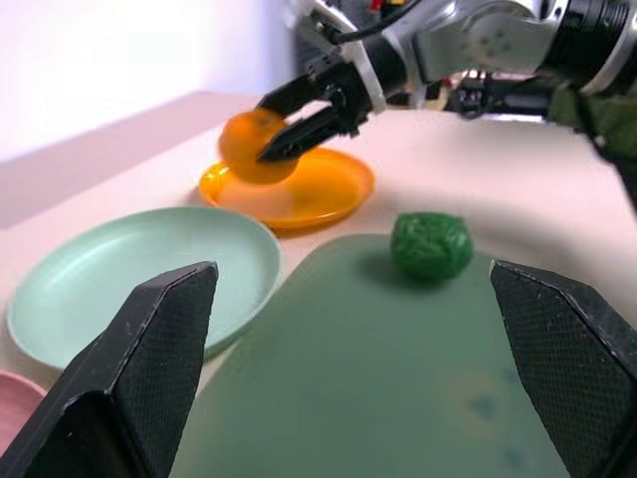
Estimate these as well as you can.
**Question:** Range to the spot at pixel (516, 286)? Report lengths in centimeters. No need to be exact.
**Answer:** Close to 9 cm.

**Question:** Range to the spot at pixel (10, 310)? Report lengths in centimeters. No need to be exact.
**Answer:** About 28 cm from the camera.

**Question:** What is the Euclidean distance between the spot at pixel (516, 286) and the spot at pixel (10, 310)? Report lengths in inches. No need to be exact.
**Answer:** 13 in

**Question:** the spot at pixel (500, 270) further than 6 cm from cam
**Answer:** Yes

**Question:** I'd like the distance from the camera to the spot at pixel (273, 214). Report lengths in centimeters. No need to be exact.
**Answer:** It's 40 cm away.

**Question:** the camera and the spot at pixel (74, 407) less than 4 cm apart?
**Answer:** No

